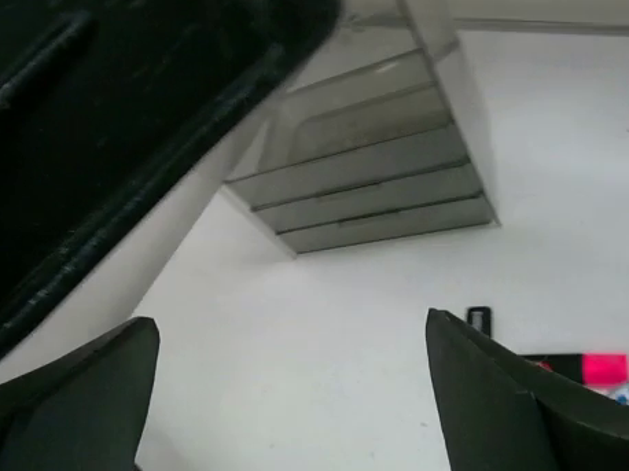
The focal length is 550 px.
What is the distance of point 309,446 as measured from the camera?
53.6 centimetres

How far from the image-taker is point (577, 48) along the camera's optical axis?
633 mm

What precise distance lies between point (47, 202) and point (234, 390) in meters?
0.573

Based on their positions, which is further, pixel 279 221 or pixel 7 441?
pixel 279 221

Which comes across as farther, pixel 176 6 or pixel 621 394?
pixel 621 394

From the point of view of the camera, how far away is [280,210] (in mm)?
591

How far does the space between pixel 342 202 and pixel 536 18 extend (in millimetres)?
371

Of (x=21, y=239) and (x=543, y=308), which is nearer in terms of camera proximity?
(x=21, y=239)

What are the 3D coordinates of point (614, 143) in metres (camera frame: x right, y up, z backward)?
(0.302, 0.092, -0.547)

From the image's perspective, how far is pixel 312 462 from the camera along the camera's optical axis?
52.5 centimetres

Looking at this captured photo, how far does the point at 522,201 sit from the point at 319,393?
290mm

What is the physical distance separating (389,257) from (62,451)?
1.747ft

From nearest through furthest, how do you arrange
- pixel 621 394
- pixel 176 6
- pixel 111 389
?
pixel 176 6 → pixel 111 389 → pixel 621 394

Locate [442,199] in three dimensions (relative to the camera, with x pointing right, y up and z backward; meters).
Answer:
(0.126, 0.035, -0.537)

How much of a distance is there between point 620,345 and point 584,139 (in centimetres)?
22.7

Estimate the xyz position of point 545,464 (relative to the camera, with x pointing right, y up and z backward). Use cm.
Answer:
(3.2, -3.1, -7.3)

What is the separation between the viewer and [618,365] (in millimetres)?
428

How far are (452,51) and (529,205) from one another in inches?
6.87

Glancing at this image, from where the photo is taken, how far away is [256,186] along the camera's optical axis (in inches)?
21.94

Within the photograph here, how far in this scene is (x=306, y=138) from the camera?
1.794 ft

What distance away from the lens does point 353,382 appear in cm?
54.9

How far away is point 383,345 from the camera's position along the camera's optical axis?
55.4cm

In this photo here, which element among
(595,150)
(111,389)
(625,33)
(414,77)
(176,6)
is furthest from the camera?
(625,33)
